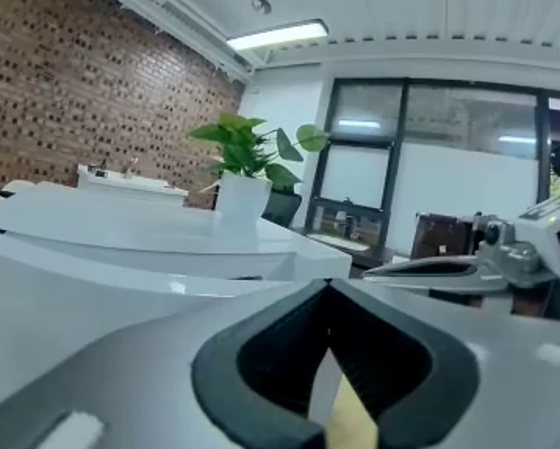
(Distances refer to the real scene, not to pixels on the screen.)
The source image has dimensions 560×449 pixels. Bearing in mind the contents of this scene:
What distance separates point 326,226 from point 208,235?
2595mm

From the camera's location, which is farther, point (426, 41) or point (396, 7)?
point (426, 41)

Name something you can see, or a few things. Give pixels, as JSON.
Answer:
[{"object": "white desk", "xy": [119, 257]}]

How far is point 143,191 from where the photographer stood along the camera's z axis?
90.02 inches

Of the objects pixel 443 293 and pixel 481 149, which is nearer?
pixel 443 293

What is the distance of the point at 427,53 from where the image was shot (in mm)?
1652

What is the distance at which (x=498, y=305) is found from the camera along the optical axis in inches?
4.39

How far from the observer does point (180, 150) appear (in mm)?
2801

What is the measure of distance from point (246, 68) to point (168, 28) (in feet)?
4.119

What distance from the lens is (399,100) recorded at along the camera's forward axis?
222.0 cm

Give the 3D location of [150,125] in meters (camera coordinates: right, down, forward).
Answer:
(-1.472, -1.008, 2.411)

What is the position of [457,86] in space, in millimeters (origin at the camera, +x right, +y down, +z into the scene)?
(1944, -1486, 1836)

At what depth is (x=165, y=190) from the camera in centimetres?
244.6

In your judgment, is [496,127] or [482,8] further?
[496,127]

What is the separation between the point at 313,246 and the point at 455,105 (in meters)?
2.701

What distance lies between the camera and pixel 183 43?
7.576ft

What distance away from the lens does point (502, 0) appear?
781mm

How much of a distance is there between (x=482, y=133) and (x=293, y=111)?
2262mm
